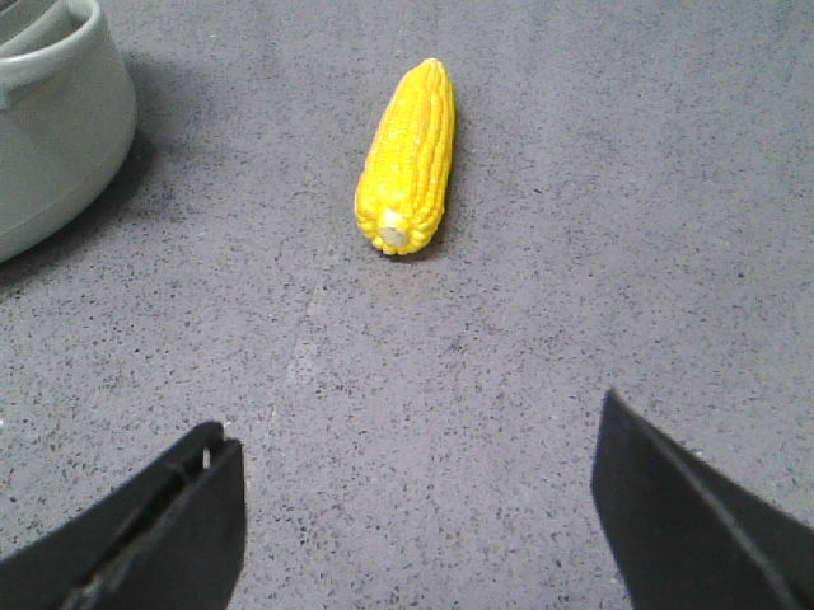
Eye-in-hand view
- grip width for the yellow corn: 4.9 cm
